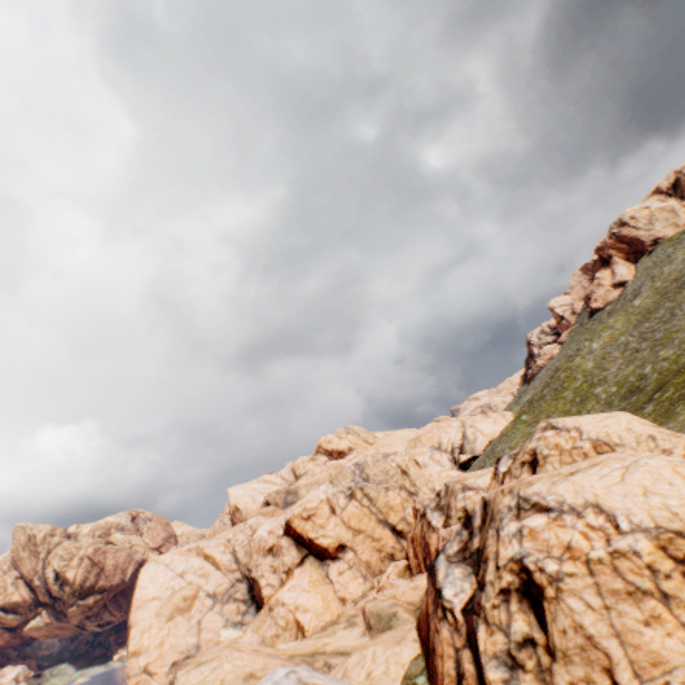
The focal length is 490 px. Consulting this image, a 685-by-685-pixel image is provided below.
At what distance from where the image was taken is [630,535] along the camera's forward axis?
13755 millimetres

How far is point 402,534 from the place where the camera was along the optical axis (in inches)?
2575

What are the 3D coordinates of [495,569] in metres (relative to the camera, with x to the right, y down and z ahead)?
(5.07, 7.68, 16.25)

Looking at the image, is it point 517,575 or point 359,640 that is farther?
point 359,640

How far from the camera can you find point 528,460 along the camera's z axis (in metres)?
31.3

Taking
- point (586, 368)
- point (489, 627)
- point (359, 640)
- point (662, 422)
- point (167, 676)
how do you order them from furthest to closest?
point (586, 368)
point (167, 676)
point (662, 422)
point (359, 640)
point (489, 627)

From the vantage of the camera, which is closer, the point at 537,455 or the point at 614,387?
the point at 537,455

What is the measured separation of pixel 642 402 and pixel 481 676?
1690 inches

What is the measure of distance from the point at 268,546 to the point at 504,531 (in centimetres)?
5655

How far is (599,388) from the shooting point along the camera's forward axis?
69058 mm

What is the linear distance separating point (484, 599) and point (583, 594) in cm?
340

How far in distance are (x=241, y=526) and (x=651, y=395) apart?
58.1 metres

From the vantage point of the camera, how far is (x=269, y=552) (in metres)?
66.0

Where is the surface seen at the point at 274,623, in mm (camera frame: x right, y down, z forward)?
(-8127, 33460, 56088)

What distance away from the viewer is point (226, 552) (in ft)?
238

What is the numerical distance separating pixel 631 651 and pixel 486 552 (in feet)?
17.3

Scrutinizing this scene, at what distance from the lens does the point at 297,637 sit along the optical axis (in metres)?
54.9

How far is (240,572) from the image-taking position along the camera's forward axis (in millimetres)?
70596

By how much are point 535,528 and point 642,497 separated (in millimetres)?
3238

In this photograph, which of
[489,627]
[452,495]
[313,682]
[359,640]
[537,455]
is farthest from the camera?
[452,495]

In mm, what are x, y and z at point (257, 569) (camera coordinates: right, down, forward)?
(-11848, 31672, 65934)

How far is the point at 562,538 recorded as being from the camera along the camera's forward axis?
15072 millimetres

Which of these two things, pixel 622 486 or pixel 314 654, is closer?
pixel 622 486
